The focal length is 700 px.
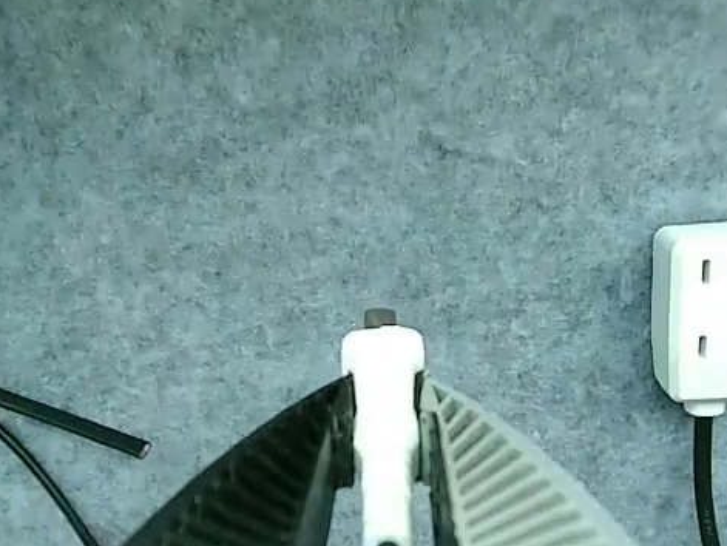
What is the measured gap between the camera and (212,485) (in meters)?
0.099

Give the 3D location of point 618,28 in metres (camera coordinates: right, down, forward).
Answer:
(0.070, -0.067, 0.191)

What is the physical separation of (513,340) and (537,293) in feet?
0.053

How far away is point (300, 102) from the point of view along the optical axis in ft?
0.662

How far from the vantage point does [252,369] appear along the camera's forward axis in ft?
0.721

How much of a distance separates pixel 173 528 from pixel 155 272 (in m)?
0.136

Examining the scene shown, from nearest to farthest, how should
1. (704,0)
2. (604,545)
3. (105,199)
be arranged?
(604,545)
(704,0)
(105,199)

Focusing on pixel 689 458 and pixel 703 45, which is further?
pixel 689 458

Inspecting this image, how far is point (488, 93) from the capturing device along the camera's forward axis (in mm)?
197

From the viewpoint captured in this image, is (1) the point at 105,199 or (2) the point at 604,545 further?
(1) the point at 105,199

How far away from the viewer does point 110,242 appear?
214mm

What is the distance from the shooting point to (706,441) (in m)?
0.206

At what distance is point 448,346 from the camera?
0.701 ft

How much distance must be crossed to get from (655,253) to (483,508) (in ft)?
0.425

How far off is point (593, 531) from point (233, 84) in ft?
0.521

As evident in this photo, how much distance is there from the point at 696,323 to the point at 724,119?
0.192 feet

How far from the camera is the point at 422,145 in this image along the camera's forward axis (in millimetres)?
202

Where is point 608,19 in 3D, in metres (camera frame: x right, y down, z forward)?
(0.067, -0.070, 0.191)

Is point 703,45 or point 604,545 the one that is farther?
point 703,45

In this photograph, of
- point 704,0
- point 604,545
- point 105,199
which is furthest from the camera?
point 105,199

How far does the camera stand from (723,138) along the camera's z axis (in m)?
0.195

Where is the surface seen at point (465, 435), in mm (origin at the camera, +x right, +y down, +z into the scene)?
(17, 27, 113)

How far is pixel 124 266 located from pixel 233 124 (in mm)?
55
